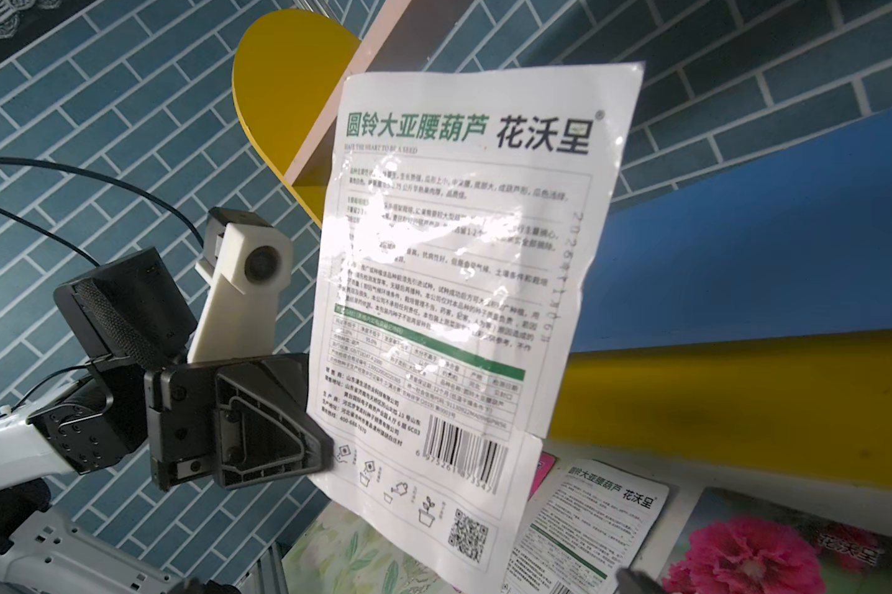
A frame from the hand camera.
If I slice the image with a vertical cut through the gripper, which piece, left or right, would contain the crimson bloom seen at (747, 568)? right
Scanning this photo from top to bottom, which do you reach first, the white packet seen at (474, 162) or the crimson bloom? the white packet
If I flick the crimson bloom sideways toward whichever left-or-right border of the image is closest, does it go left or right? right
In the OpenGL convention, where the camera looks down the negative z axis, which object has a z value nearer to zero, the white packet seen at (474, 162) or the crimson bloom? the white packet
Suppose a depth sensor read the white packet seen at (474, 162) as exactly as far away as the crimson bloom, and the reading for the crimson bloom was accurate. Was the reading for the white packet seen at (474, 162) too low or too high? too high
